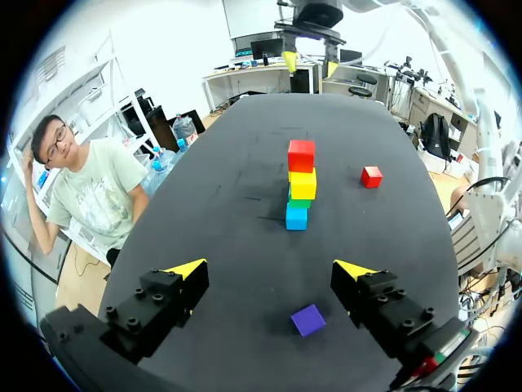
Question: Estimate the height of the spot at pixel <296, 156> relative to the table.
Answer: About 11.4 centimeters

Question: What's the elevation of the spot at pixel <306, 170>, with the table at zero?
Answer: About 9.5 centimeters

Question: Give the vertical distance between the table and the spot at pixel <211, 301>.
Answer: About 0.0 centimeters

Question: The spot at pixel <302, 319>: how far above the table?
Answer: About 2.6 centimeters

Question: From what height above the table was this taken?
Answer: About 23.4 centimeters

